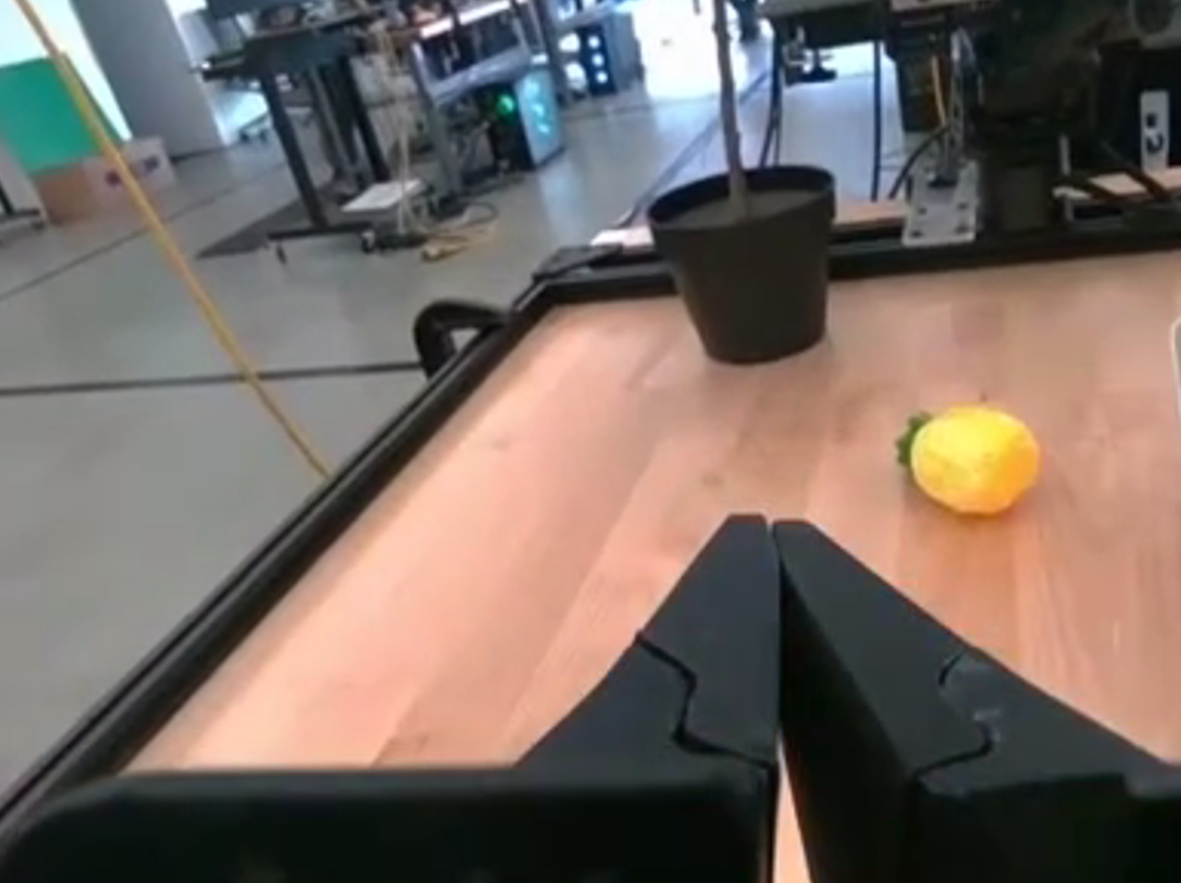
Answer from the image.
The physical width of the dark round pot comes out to 94 millimeters.
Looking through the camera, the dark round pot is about 585 millimeters away.
